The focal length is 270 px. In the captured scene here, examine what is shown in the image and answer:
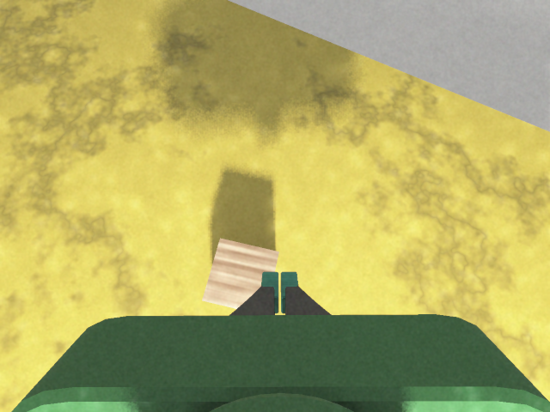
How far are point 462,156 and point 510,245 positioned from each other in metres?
0.08

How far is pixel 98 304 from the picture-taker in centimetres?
19.6

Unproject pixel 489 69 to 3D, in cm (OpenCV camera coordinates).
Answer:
(110.8, -70.4, 141.8)

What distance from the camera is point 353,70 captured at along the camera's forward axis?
271 mm

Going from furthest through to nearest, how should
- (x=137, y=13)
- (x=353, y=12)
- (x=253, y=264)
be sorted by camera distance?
(x=353, y=12), (x=137, y=13), (x=253, y=264)

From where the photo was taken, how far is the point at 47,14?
0.910 ft

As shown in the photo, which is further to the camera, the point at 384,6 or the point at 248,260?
the point at 384,6

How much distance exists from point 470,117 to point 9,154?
410 mm

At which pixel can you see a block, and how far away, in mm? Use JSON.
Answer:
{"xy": [237, 272], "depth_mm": 169}

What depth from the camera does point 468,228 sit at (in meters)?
0.23

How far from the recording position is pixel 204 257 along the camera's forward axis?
0.21m

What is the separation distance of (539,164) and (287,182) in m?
0.23

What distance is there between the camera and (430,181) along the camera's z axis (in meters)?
0.24

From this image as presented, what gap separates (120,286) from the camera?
0.20 m

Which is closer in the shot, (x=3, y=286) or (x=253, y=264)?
(x=253, y=264)

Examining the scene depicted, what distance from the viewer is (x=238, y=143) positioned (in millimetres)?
241

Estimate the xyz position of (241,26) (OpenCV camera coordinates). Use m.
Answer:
(-0.035, -0.186, 0.283)

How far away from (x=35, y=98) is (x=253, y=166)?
20.7 centimetres
